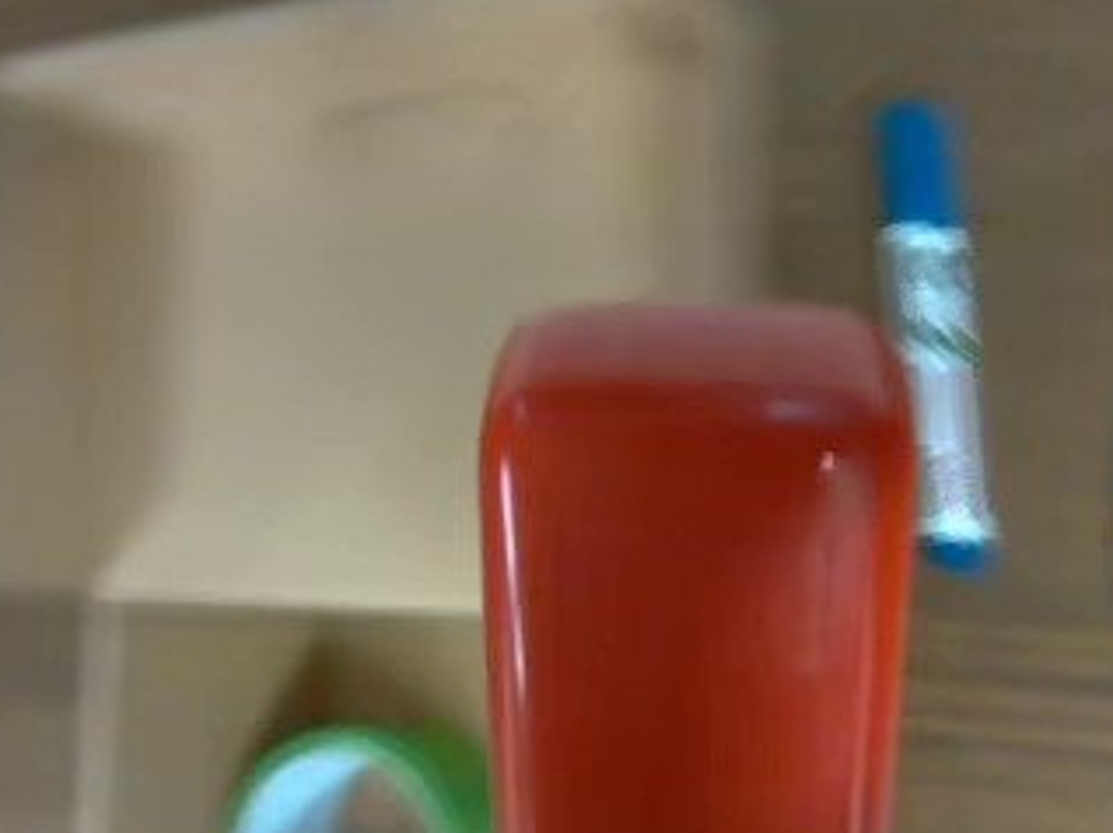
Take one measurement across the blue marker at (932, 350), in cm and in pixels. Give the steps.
True span ~ 14.2 cm
Endpoints: (908, 101), (955, 571)
Apparent span = sqrt((955 - 908)**2 + (571 - 101)**2) = 472 px
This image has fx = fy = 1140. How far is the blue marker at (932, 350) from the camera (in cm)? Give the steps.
Distance = focal length * true span / apparent span = 1140 * 14.2 / 472 = 34.3 cm
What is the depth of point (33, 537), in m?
0.308
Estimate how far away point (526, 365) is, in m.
0.062
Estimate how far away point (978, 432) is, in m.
0.341
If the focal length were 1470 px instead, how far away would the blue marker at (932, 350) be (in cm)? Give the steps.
Distance = focal length * true span / apparent span = 1470 * 14.2 / 472 = 44.2 cm
